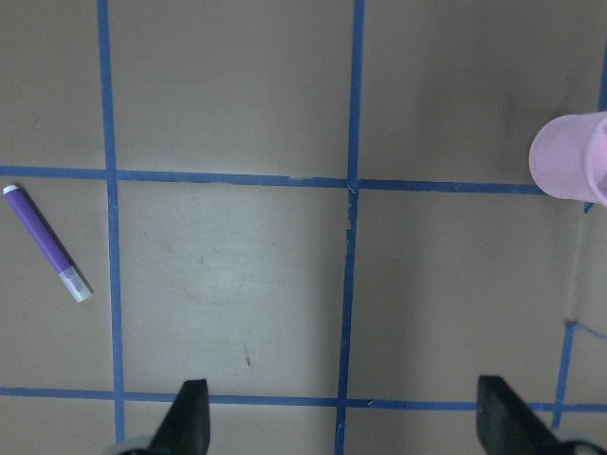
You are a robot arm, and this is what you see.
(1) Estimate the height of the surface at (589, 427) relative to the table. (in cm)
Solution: The surface at (589, 427) is 0.0 cm above the table.
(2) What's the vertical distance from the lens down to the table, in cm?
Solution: The camera is 44.1 cm above the table.
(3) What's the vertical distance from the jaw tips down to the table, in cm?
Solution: The tool tip's height over the table is 29.4 cm.
